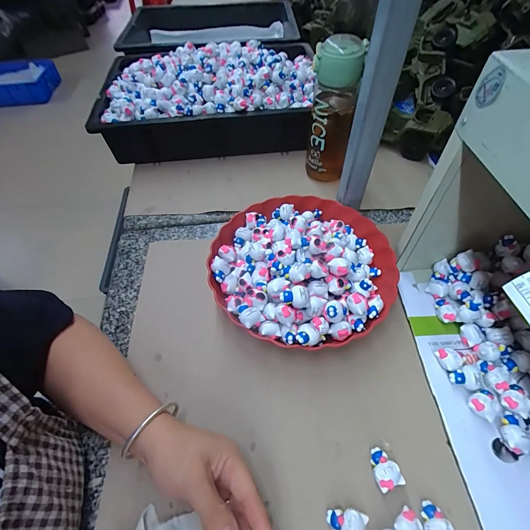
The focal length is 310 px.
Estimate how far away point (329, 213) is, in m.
0.378
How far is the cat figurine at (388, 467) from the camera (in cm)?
30.8
